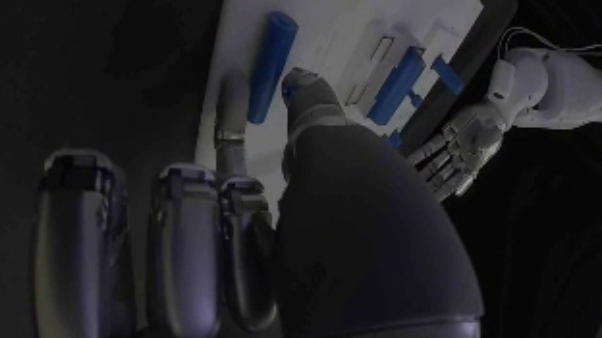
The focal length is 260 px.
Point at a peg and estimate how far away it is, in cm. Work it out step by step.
Location: (273, 64)
Endpoints: (249, 123), (285, 15)
Apparent span = sqrt((285 - 249)^2 + (123 - 15)^2) = 114 px
Physical span: about 5.6 cm
Depth = focal length * physical span / apparent span = 260 * 5.6 / 114 = 12.8 cm
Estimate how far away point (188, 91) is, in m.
0.128
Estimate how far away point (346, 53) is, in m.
0.179
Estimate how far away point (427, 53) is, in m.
0.251
